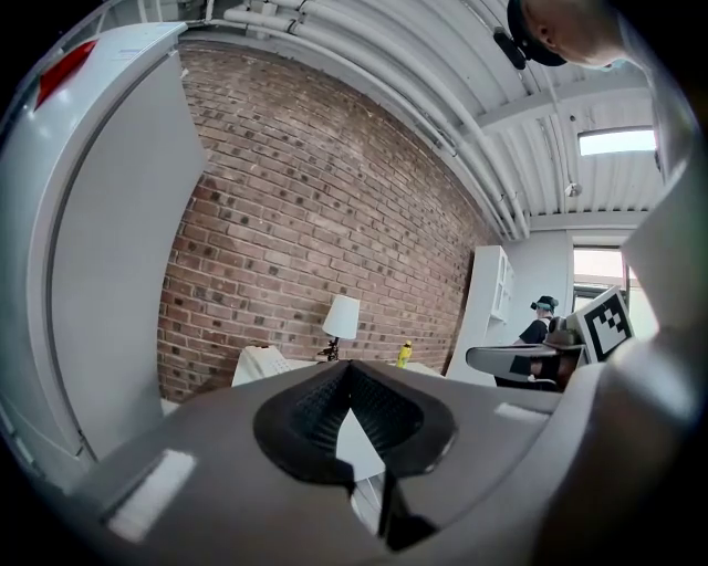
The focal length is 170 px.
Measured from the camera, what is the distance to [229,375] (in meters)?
0.62

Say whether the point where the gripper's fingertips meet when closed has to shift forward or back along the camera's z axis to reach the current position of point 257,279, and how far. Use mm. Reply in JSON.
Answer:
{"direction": "forward", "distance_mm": 561}

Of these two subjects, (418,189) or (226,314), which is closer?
(226,314)

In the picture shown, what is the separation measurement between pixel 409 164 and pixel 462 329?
1.56 metres

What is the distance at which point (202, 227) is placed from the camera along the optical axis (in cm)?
54.3

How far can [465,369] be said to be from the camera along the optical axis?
4.169 ft

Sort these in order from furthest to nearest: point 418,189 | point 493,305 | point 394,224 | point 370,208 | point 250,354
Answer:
point 493,305, point 418,189, point 394,224, point 370,208, point 250,354

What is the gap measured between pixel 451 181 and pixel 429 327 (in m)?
1.42

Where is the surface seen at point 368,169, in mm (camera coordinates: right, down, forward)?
(114, -666, 902)

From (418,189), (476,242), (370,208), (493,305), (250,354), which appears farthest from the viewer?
(476,242)

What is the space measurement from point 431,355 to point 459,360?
0.33 m

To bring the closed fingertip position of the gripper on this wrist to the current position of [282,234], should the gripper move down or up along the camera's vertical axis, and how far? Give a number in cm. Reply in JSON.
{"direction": "up", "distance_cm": 25.5}

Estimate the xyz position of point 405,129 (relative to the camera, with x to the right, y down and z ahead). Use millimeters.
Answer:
(449, -1219, 1050)

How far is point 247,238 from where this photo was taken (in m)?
0.64

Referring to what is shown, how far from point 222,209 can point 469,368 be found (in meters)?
2.09

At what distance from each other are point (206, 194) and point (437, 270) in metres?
1.54

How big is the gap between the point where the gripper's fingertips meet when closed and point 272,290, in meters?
0.69

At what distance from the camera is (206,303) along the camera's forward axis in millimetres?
571

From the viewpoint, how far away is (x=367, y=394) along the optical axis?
0.08 metres

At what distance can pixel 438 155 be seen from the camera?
1264 mm

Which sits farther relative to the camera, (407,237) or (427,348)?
(427,348)

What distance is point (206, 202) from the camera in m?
0.54

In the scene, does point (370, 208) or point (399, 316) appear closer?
point (370, 208)

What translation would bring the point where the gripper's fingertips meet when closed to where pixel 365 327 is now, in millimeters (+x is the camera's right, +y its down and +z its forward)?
(83, 232, 851)

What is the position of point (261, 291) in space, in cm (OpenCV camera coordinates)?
(-38.8, 5.2, 68.3)

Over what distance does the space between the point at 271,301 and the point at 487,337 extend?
92.79 inches

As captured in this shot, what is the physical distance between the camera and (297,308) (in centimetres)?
76.4
